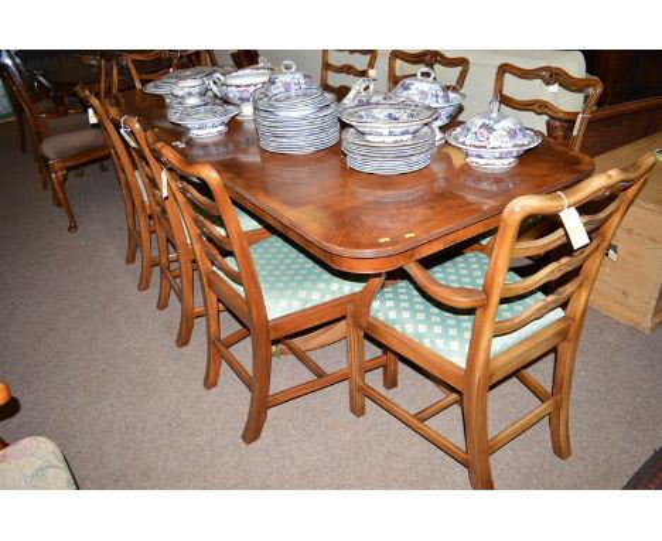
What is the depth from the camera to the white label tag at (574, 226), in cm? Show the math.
Opposite edges: (566, 207), (583, 247)
Physical size across the view ≈ 8.3 cm
Size in pixels = sqrt((583 - 566)^2 + (247 - 207)^2) = 43 px
Focal length ≈ 540 px
Depth = focal length * physical size / size in pixels = 540 * 8.3 / 43 = 104.2 cm
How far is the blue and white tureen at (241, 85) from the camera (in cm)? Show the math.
Opposite edges: (223, 101), (265, 60)
Physical size across the view ≈ 21.8 cm
Size in pixels = sqrt((265 - 223)^2 + (101 - 60)^2) = 59 px
Depth = focal length * physical size / size in pixels = 540 * 21.8 / 59 = 199.5 cm
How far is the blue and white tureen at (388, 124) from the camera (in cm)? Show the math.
Opposite edges: (339, 116), (436, 114)
Physical size across the view ≈ 26.1 cm
Size in pixels = sqrt((436 - 339)^2 + (116 - 114)^2) = 97 px
Depth = focal length * physical size / size in pixels = 540 * 26.1 / 97 = 145.3 cm
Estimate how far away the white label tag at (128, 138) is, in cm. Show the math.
Opposite edges: (121, 127), (136, 147)
Physical size across the view ≈ 8.3 cm
Size in pixels = sqrt((136 - 121)^2 + (147 - 127)^2) = 25 px
Depth = focal length * physical size / size in pixels = 540 * 8.3 / 25 = 179.3 cm
